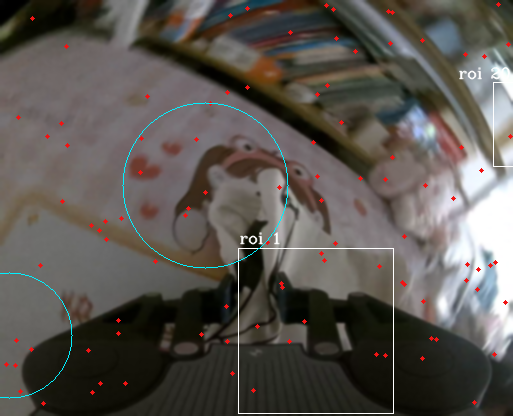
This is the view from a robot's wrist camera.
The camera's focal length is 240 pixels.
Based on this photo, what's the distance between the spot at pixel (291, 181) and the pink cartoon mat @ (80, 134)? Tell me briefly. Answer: They're about 21.4 cm apart.
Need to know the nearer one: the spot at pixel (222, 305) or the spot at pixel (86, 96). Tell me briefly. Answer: The spot at pixel (222, 305), by the look of it.
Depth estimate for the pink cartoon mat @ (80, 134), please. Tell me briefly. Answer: 12.9 cm from the camera.
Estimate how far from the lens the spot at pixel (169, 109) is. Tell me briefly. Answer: It's roughly 18.8 cm from the lens.
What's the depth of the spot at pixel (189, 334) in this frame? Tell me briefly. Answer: The camera is 6.5 cm from the spot at pixel (189, 334).
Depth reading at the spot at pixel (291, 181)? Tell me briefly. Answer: About 26.4 cm.
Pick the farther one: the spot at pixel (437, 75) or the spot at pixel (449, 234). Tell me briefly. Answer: The spot at pixel (449, 234) sits farther back.
